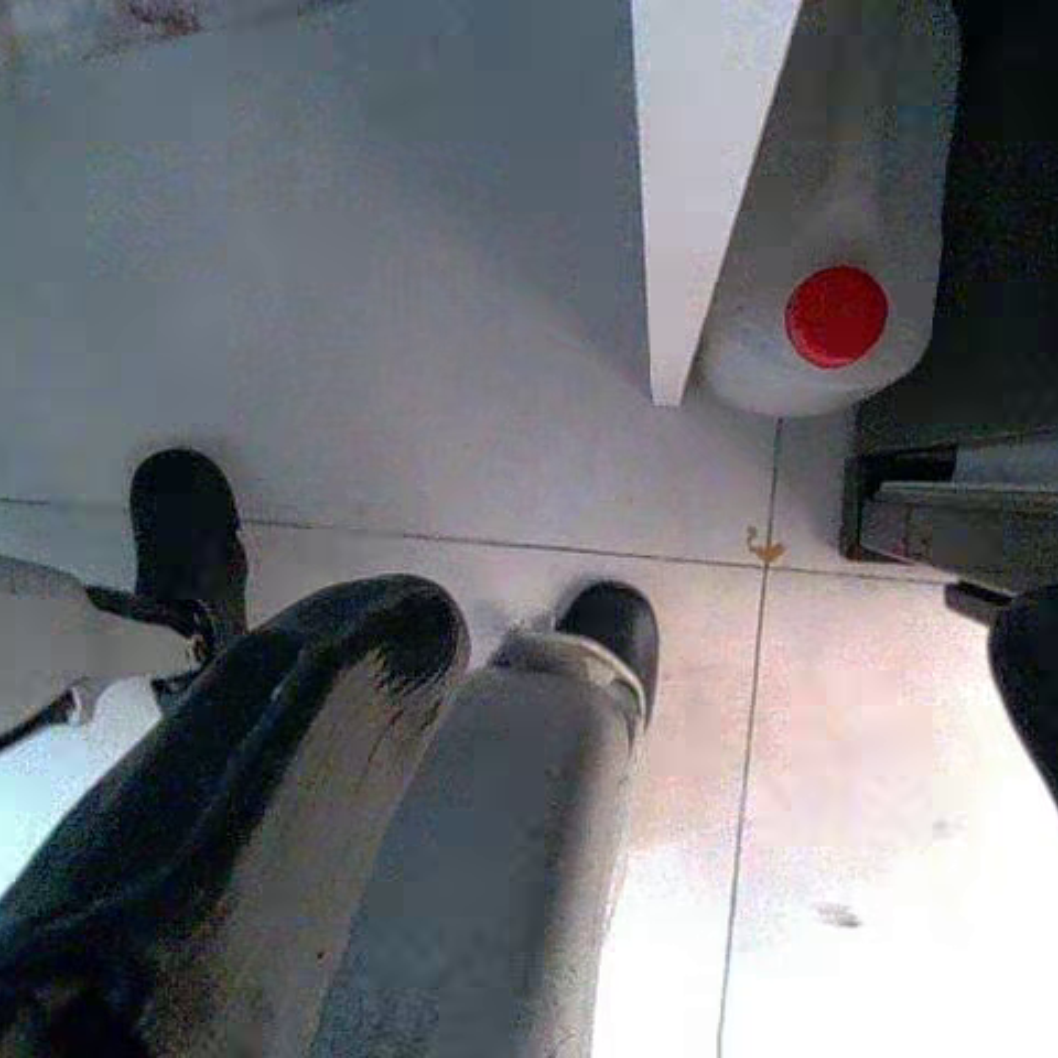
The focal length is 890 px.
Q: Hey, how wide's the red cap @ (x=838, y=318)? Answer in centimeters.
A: Probably around 4.8 cm.
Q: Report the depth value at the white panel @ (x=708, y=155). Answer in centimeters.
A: It's about 16.3 cm away.
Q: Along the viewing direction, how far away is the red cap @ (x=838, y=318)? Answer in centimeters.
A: Looks like 40.6 cm.
